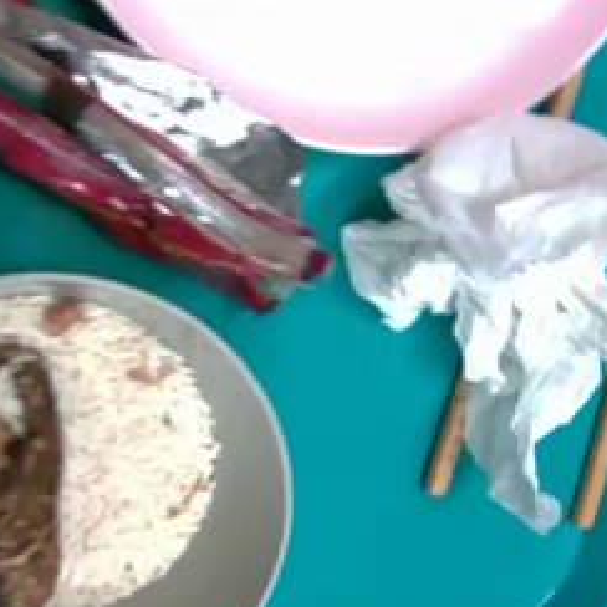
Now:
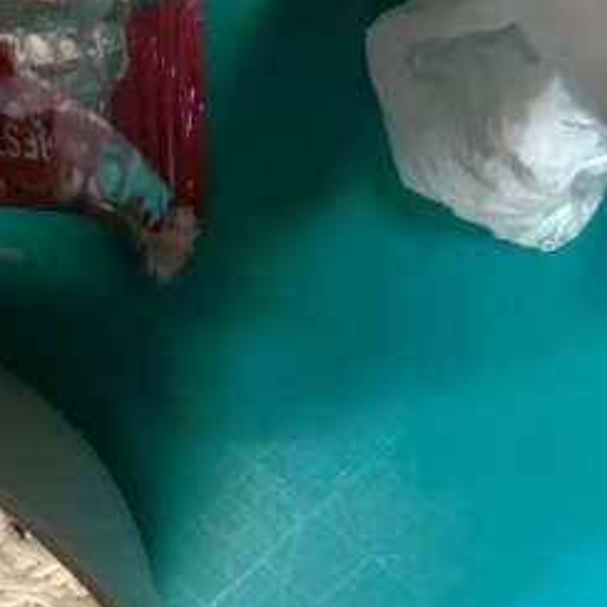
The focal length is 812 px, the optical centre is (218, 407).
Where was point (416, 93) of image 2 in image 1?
[362, 258]
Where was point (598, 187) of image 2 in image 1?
[422, 307]
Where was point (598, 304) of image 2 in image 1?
[412, 358]
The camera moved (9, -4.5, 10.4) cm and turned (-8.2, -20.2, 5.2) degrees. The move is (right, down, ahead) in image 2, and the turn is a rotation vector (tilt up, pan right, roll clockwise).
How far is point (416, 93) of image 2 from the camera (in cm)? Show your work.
Same point in image 1: (362, 258)
Lens distortion: small
Corrected for the turn = (362, 258) rotated by (8.2, 20.2, -5.2) degrees = (682, 73)
Shift in x = 682 - 416 = 266 px
Pixels from centre = 682 - 218 = 464 px
Depth = (focal length * move right - pixels from centre * move ahead) / shift = (812 * 9 - 464 * 10.4) / 266 = (7308 - 4825.6) / 266 = 2482.4 / 266 = 9.3 cm
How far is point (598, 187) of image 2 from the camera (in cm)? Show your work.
Same point in image 1: (422, 307)
Lens distortion: small
Corrected for the turn = (422, 307) rotated by (8.2, 20.2, -5.2) degrees = (767, 119)
Shift in x = 767 - 598 = 169 px
Pixels from centre = 767 - 218 = 549 px
Depth = (focal length * move right - pixels from centre * move ahead) / shift = (812 * 9 - 549 * 10.4) / 169 = (7308 - 5709.6) / 169 = 1598.4 / 169 = 9.5 cm
